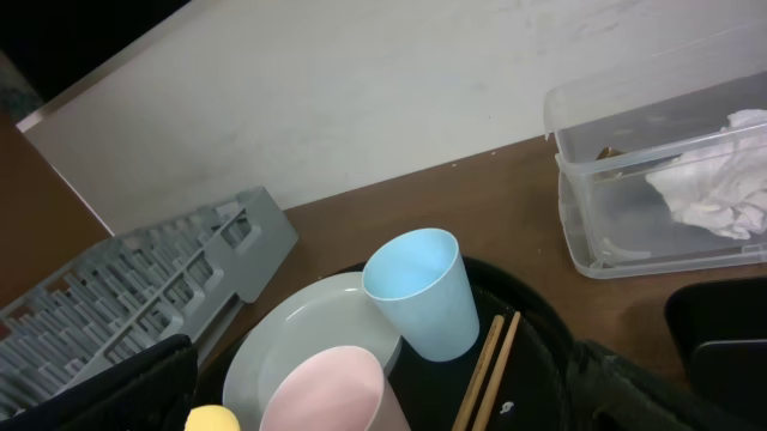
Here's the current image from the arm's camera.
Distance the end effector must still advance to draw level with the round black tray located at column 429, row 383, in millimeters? About 142 mm
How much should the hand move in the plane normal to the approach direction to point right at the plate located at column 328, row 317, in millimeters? Left: 56 mm / down: 201 mm
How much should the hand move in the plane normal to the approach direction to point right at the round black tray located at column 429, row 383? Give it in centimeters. Right: 3.7 cm / down: 16.7 cm
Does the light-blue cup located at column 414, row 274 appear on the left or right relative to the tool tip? Right
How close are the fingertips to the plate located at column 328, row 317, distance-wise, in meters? About 0.332 m
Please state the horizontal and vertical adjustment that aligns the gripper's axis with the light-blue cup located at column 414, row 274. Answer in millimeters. Right: 27 mm / down: 111 mm
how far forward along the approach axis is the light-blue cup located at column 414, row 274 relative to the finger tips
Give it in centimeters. About 20.4 cm
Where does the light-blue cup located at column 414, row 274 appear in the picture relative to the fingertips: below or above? Above
